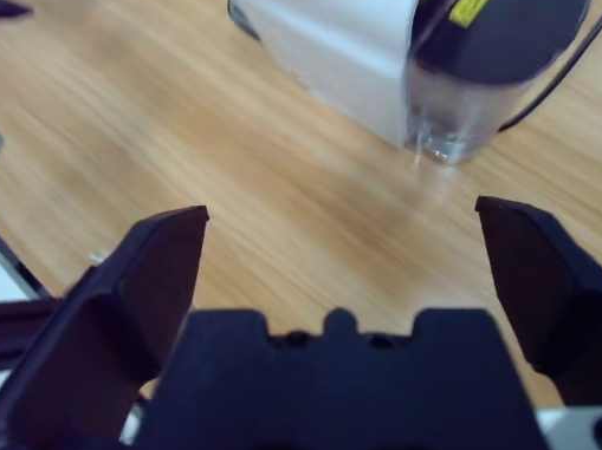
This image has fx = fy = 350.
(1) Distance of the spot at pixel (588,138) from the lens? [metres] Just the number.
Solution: 0.308
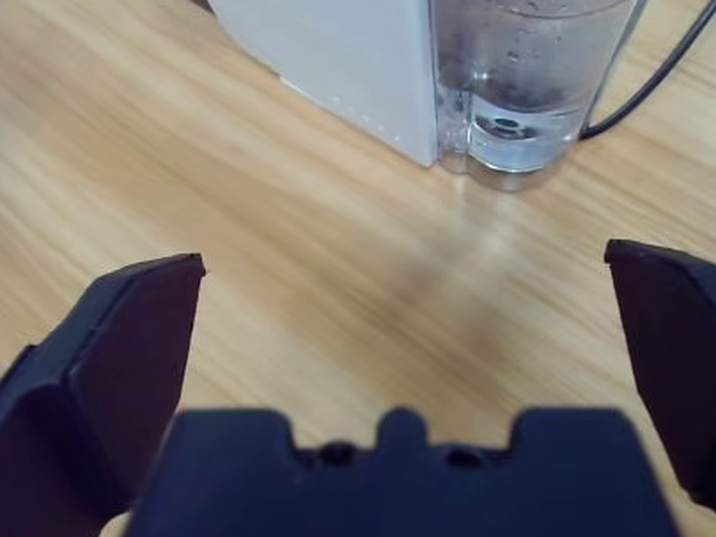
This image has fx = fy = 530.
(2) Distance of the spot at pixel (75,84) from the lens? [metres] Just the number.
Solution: 0.397
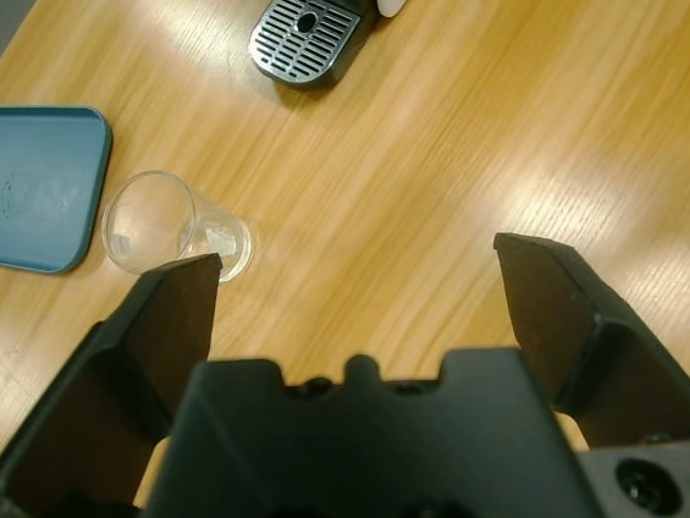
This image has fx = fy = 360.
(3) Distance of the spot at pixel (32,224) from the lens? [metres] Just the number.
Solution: 0.384
